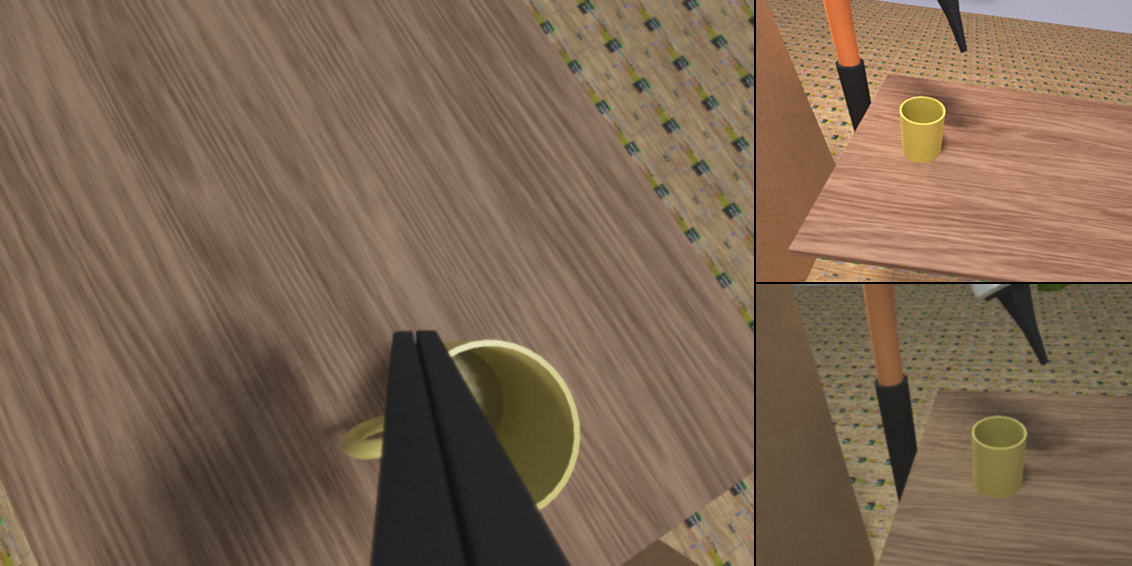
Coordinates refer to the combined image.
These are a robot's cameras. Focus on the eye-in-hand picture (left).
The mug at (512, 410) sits 9.0 inches from the gripper's fingertips.
